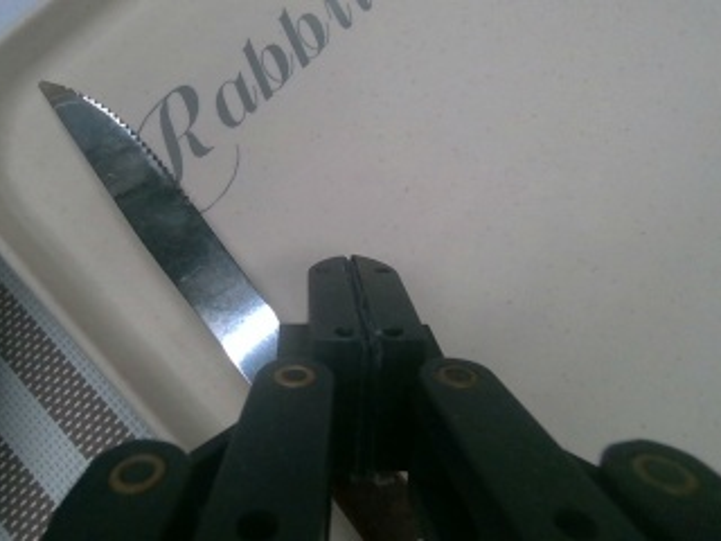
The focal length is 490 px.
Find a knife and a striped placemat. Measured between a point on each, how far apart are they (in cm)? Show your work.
Knife: pixel (165, 219), depth: about 12.1 cm
Striped placemat: pixel (37, 415), depth: about 11.5 cm
Gap in the image plane: about 5.5 cm
Depth gap = 12.1 - 11.5 = 0.6 cm
Distance = sqrt(gap in the image plane^2 + depth gap^2) = sqrt(5.5^2 + 0.6^2) = 5.5 cm
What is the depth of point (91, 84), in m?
0.132
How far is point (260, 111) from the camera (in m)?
0.128
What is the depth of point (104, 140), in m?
0.127
